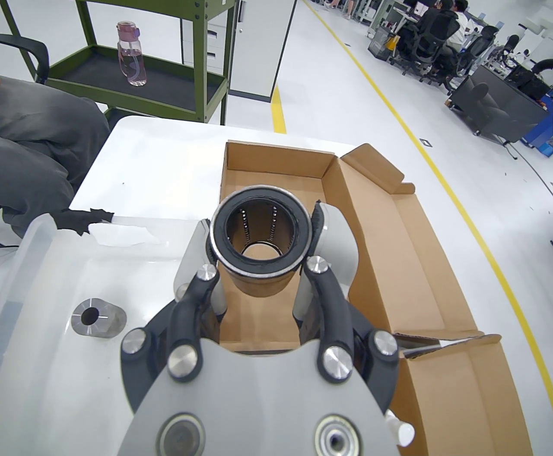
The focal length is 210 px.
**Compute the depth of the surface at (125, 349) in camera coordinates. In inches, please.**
2.6 inches.

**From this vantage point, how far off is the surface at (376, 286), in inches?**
10.7 inches.

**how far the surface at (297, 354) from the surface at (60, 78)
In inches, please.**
48.9 inches.

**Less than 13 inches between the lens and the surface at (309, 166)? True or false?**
False.

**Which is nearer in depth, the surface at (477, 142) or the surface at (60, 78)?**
The surface at (60, 78).

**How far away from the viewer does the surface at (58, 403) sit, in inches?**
7.9 inches.

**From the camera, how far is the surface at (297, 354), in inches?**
2.4 inches.

